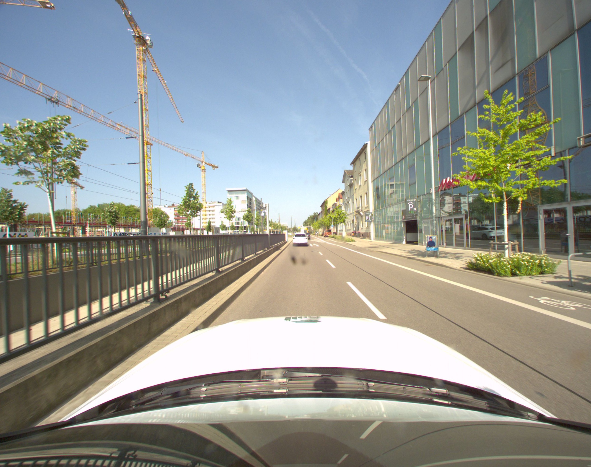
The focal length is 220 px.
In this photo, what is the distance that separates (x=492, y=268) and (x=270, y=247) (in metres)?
11.6

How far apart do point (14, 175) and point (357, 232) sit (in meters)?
39.6

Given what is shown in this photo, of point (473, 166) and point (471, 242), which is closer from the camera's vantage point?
point (473, 166)

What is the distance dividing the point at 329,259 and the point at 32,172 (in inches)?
509

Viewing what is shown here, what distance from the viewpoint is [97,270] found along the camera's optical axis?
2.38 metres

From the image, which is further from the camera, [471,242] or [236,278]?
[471,242]

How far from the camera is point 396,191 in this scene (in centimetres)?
2575

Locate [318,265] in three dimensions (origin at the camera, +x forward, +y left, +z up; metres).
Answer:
(10.84, -0.94, -1.59)

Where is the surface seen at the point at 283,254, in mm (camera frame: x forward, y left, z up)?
(16191, 1221, -1618)

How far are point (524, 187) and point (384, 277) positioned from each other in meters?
6.02

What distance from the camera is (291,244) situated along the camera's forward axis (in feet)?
102

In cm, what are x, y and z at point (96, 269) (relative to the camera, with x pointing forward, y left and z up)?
(237, 218, -39)

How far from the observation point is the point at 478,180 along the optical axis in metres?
9.44

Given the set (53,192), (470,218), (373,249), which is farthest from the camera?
(373,249)

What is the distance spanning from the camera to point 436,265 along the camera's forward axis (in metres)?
10.5

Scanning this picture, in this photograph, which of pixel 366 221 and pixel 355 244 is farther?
pixel 366 221

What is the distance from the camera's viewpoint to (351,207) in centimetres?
4907

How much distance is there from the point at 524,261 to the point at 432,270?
2799mm

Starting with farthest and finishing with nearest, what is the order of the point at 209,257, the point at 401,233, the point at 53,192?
1. the point at 401,233
2. the point at 53,192
3. the point at 209,257

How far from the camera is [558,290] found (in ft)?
18.6

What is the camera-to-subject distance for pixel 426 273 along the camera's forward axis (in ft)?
27.7

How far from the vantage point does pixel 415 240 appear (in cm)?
2467

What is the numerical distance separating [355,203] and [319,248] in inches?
992
